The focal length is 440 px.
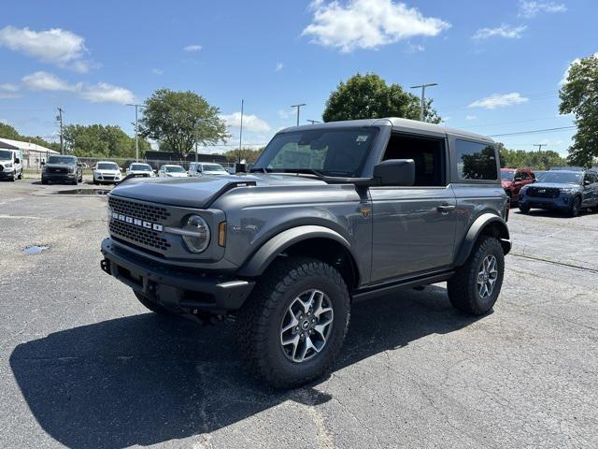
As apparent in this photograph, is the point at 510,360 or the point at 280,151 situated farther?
the point at 280,151

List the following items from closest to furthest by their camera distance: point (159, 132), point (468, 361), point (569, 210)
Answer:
1. point (468, 361)
2. point (569, 210)
3. point (159, 132)

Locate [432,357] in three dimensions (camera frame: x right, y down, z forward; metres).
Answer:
(1.14, 1.14, 3.76)

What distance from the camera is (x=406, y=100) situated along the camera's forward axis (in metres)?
36.2

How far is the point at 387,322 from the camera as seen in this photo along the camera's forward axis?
15.0ft

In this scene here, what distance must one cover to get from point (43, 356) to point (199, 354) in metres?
1.20

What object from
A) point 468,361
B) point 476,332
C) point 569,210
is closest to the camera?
point 468,361

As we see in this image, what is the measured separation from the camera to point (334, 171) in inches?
152

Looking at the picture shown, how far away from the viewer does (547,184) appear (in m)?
16.8

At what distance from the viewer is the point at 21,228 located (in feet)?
29.7

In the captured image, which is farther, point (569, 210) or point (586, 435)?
point (569, 210)

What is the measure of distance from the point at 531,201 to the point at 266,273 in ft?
53.9

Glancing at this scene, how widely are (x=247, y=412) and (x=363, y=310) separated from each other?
2.37 meters

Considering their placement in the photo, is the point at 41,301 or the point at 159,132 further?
the point at 159,132

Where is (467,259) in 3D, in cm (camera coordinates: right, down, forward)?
(178, 37, 465)

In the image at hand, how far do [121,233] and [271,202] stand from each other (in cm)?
135

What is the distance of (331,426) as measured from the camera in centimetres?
270

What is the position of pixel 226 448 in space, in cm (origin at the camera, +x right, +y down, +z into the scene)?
(-40, 124, 244)

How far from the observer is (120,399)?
2.88 meters

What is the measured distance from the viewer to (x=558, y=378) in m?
3.46

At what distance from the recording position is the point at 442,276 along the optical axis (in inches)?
172

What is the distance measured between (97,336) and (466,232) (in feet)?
12.1

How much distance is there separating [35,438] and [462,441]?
2.43 m
